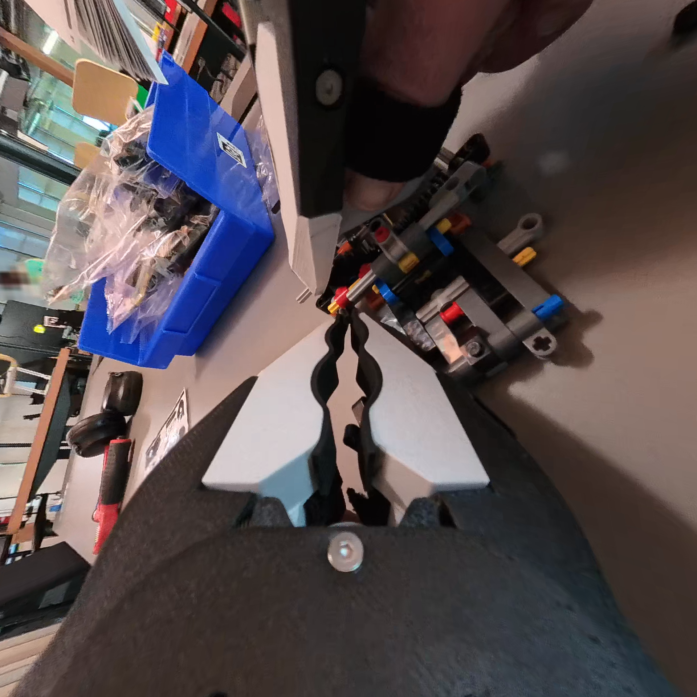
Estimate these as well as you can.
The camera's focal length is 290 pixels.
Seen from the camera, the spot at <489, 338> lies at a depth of 103mm.
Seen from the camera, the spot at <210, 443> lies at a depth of 72mm.
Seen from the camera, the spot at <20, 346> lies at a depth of 1345mm.
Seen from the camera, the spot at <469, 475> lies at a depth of 65mm.
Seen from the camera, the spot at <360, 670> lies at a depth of 38mm.
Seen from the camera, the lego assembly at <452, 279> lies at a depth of 120mm.
